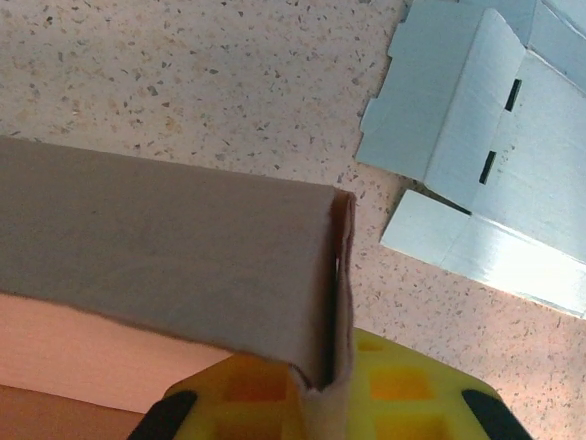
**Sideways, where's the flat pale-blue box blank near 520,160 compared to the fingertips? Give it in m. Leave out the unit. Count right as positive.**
+0.117

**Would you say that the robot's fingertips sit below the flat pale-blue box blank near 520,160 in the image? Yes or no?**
Yes.

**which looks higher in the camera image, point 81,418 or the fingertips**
The fingertips.

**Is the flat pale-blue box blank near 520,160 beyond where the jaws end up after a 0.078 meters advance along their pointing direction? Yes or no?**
Yes.

